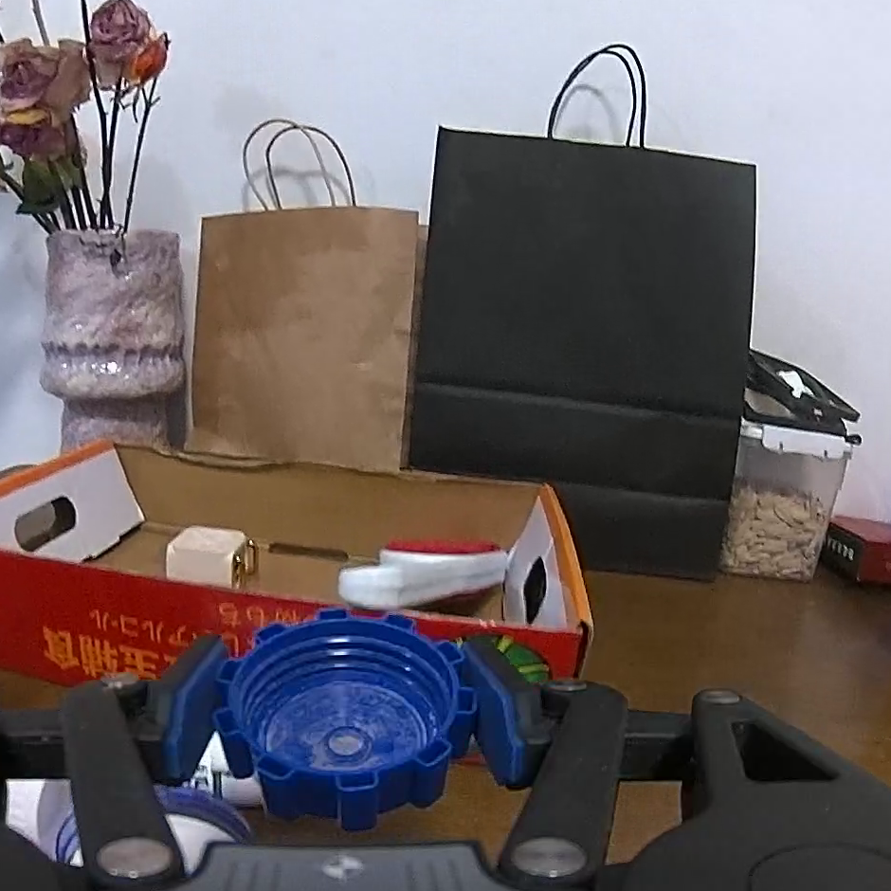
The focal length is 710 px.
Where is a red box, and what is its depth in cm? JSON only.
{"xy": [71, 610], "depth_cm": 29.6}
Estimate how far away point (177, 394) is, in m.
0.678
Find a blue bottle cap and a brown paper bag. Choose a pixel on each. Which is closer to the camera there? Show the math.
Blue bottle cap: pixel (351, 713), depth ≈ 12.9 cm
Brown paper bag: pixel (303, 298), depth ≈ 57.2 cm
Compare the depths: 12.9 < 57.2
Closer to the camera: blue bottle cap
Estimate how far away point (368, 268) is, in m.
0.556
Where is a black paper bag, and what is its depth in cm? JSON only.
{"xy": [588, 277], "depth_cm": 47.7}
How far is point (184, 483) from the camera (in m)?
0.519
